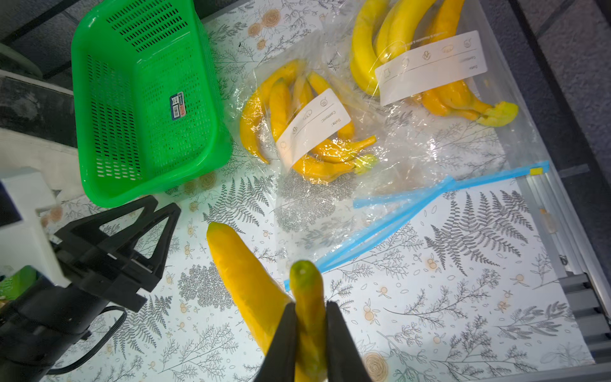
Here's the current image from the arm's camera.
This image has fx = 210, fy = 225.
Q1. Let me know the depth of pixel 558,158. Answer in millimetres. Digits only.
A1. 319

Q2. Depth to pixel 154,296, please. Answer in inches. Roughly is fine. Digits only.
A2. 16

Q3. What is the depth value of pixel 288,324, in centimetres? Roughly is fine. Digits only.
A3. 8

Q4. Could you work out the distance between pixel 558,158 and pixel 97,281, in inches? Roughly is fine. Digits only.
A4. 23

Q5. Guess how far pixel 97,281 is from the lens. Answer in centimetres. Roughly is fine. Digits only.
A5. 19

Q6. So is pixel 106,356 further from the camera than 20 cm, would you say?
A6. Yes.

